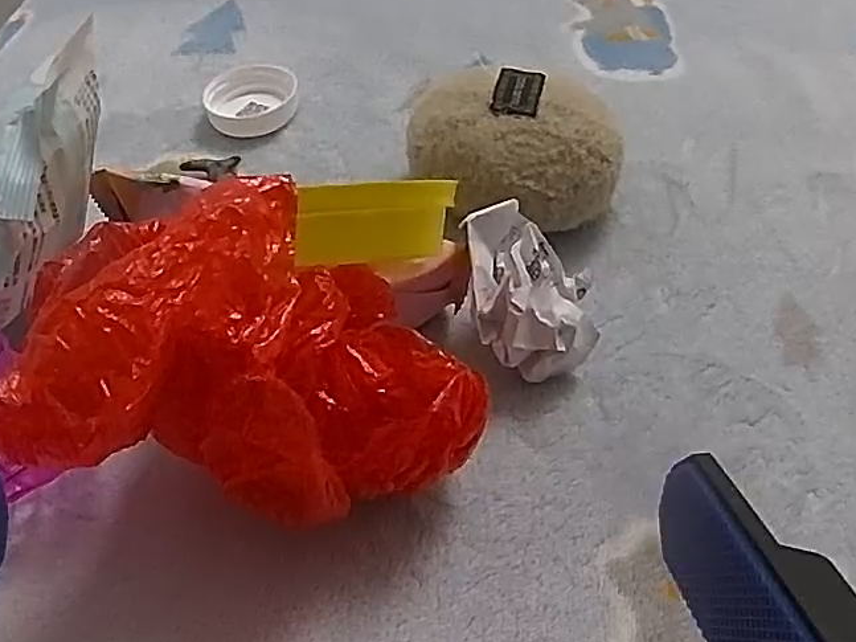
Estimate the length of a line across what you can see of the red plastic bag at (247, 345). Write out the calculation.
Real span ≈ 6.6 cm
Edges: (217, 477), (286, 181)
Span in the image = sqrt((286 - 217)^2 + (477 - 181)^2) = 304 px
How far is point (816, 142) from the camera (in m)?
0.299
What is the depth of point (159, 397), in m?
0.158
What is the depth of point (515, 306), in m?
0.220
